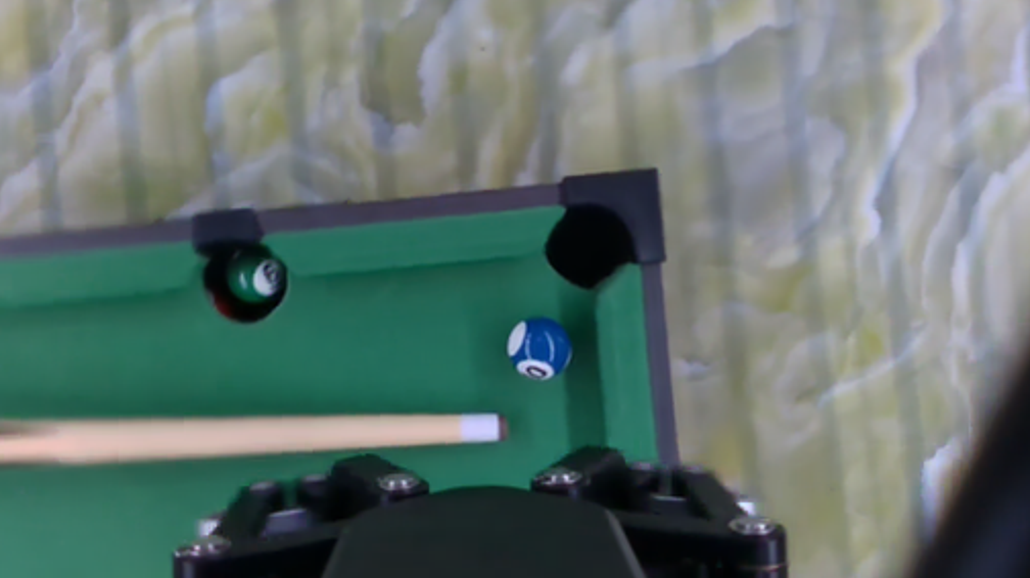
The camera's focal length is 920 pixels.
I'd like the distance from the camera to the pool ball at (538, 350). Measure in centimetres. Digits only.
37
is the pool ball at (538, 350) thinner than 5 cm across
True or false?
true
